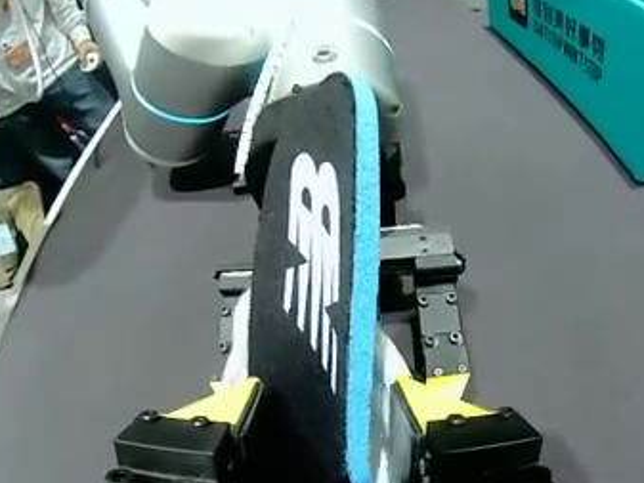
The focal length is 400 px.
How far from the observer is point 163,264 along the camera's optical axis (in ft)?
1.08

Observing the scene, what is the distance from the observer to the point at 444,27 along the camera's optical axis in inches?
20.77

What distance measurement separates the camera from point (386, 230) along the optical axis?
0.20m

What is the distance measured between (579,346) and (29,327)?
462mm

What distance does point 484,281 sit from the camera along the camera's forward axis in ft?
0.80

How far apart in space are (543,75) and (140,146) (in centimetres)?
43.5

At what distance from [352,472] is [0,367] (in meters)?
0.40

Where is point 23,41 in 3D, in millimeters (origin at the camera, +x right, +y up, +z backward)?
(-951, 631, -910)

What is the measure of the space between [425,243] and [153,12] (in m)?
0.26

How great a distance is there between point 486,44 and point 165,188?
0.44 meters

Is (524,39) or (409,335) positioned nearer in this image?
(409,335)

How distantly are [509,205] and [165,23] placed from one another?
288 mm

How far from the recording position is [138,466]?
0.07m

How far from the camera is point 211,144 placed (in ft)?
1.21

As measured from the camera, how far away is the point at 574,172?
0.928 feet

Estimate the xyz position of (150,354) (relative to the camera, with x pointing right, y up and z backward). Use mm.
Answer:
(-126, -83, -270)

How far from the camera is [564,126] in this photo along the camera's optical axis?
32.1 centimetres

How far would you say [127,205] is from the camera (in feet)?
1.34

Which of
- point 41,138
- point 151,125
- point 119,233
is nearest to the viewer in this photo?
point 151,125

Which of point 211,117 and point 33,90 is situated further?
point 33,90

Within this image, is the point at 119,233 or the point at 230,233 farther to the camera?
the point at 119,233

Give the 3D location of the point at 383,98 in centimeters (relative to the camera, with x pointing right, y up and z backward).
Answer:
(3.8, 9.0, -24.2)

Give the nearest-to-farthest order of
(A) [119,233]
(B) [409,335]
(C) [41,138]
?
1. (B) [409,335]
2. (A) [119,233]
3. (C) [41,138]
